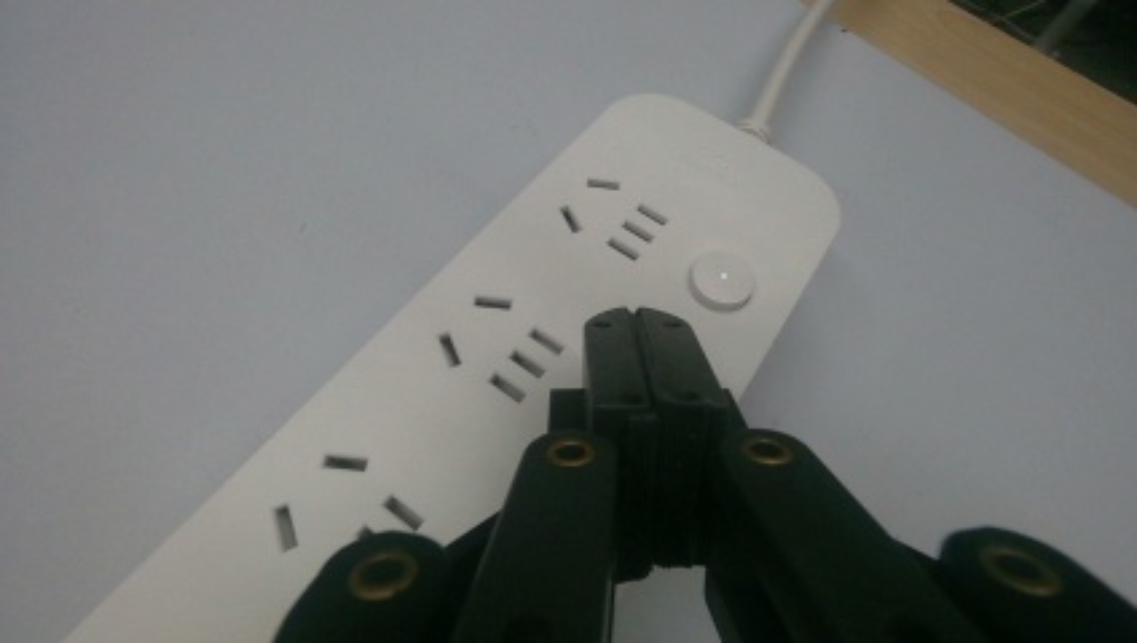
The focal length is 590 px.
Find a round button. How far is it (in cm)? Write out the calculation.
Location: (722, 282)
Opposite edges: (690, 281), (754, 281)
Size in the image = 754 − 690 = 64 px
Actual size ≈ 1.4 cm
Depth = focal length × actual size / size in the image = 590 × 1.4 / 64 = 12.9 cm
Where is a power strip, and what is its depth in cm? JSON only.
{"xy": [537, 333], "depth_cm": 11.9}
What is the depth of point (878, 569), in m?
0.052
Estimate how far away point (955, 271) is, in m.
0.179
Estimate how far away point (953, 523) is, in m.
0.141
